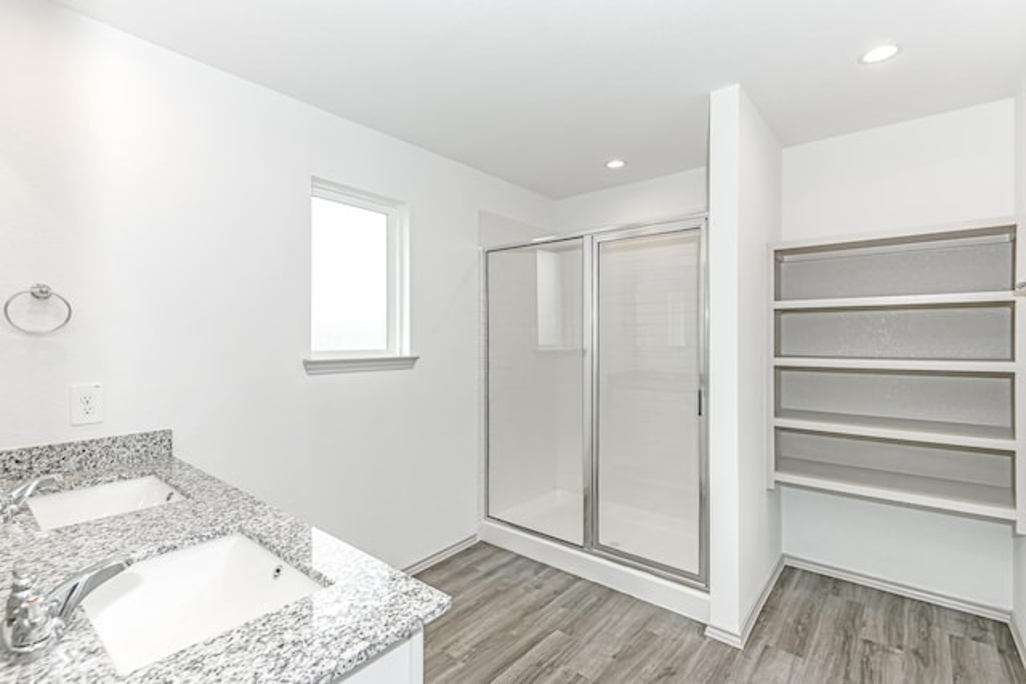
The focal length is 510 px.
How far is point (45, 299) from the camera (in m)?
1.611
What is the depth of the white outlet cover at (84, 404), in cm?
171.0
